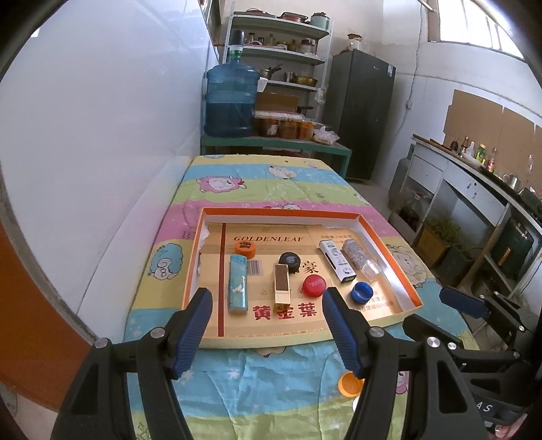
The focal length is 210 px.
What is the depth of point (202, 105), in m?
0.798
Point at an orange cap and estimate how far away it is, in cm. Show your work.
Pixel: (245, 248)
Opposite edges: (234, 249), (255, 249)
Apparent span = 255 − 234 = 21 px
Real span ≈ 2.9 cm
Distance = focal length × real span / apparent span = 210 × 2.9 / 21 = 29.0 cm
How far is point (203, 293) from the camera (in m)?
0.108
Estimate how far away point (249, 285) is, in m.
0.257
